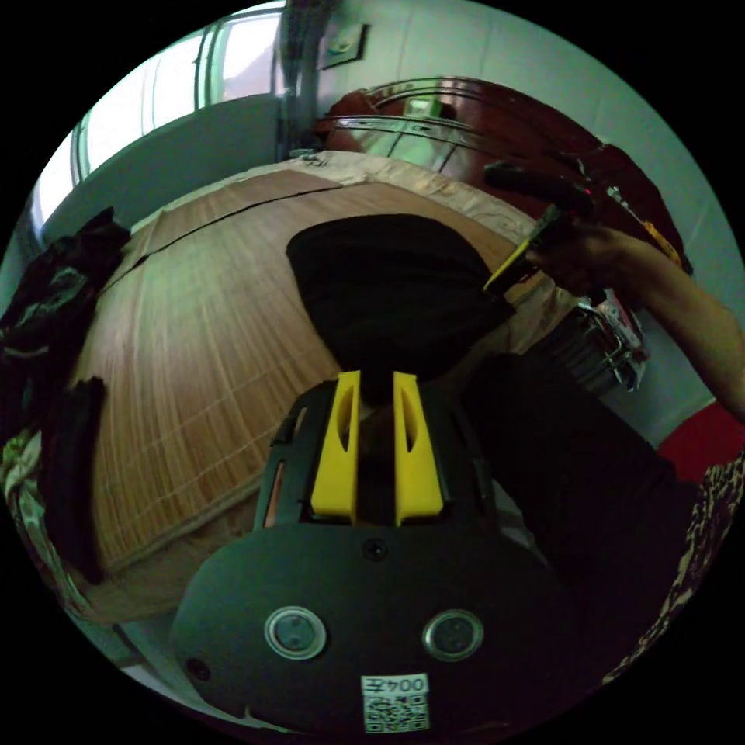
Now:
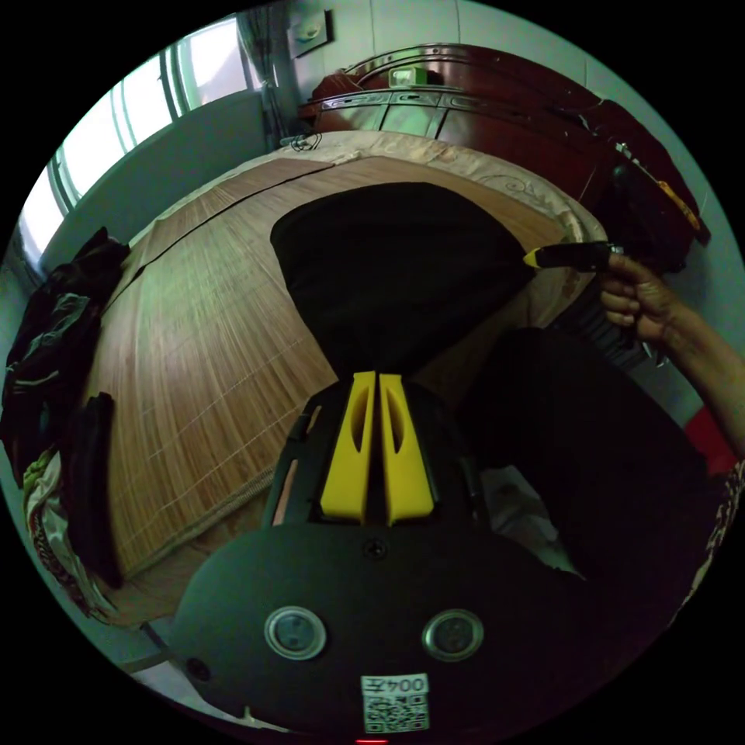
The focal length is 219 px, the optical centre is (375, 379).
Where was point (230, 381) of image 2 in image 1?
[239, 379]
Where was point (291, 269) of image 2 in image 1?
[306, 283]
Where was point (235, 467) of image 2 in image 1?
[242, 461]
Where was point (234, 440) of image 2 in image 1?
[243, 435]
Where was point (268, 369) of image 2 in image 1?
[279, 371]
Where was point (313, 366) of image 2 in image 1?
[322, 373]
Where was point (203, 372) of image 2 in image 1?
[211, 368]
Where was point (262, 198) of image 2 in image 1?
[273, 208]
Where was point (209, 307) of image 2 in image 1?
[218, 306]
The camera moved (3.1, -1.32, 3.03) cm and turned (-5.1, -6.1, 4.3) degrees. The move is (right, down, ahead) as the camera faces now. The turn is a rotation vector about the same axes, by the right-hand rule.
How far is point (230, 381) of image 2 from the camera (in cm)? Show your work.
Same point in image 1: (239, 379)
Lens distortion: too large to triangulate
Depth ~ 22.4 cm
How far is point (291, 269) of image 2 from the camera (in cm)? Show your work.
Same point in image 1: (306, 283)
Lens distortion: too large to triangulate
Depth ~ 25.7 cm
